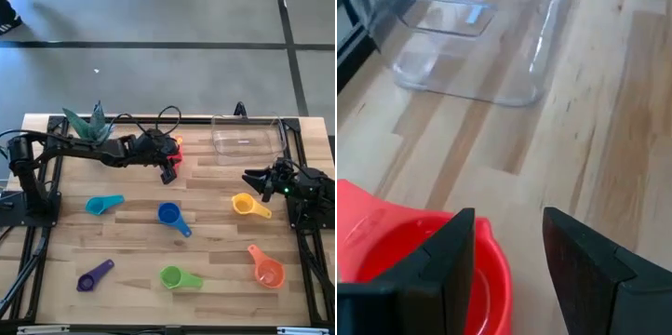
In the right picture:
nearer item, the red cup at [392, 246] vs the surface at [624, 16] = red cup at [392, 246]
depth order the surface at [351, 231] vs the surface at [497, 136] - farther = surface at [497, 136]
farther item, the surface at [564, 130] vs the surface at [378, 207] = surface at [564, 130]
the surface at [541, 124] range from camera (m) = 0.257
the surface at [554, 100] depth estimate (m) = 0.271
line length the surface at [541, 124] to the red cup at [392, 246] (m) = 0.156
